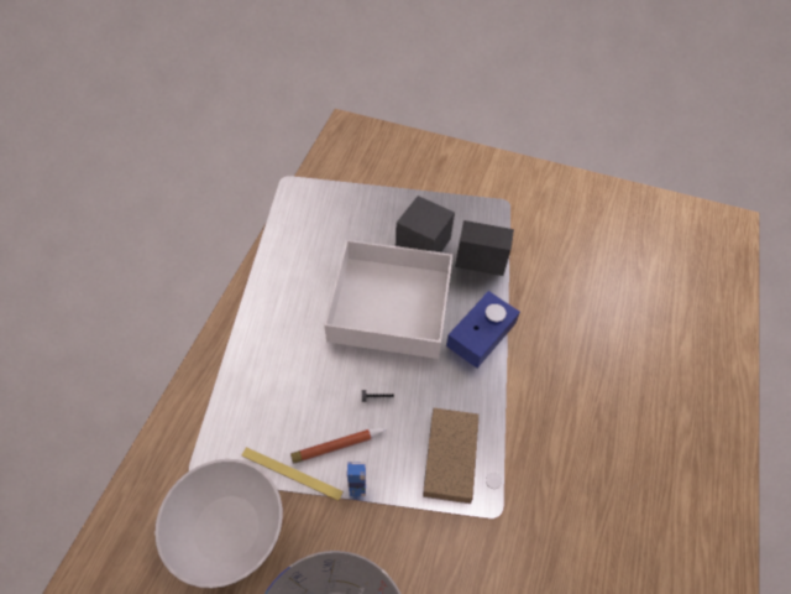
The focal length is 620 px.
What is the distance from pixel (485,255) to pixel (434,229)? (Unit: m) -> 0.077
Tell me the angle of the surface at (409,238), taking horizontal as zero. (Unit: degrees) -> 90
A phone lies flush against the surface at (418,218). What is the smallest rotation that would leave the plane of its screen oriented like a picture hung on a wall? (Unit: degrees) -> 90
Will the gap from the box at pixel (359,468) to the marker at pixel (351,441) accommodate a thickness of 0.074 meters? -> No
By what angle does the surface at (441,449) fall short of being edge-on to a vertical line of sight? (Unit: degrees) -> 90
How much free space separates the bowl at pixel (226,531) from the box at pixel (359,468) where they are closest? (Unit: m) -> 0.071
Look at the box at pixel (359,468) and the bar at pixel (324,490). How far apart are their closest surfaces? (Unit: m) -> 0.007
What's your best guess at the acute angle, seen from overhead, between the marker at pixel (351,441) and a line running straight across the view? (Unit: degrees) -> 19
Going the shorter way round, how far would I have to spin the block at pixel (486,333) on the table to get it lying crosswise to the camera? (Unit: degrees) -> 50
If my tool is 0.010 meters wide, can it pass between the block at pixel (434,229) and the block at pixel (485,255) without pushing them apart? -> Yes
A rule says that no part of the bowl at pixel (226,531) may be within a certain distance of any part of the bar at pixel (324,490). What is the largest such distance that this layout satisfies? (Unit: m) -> 0.026
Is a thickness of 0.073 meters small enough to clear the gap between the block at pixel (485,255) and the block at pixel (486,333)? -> No
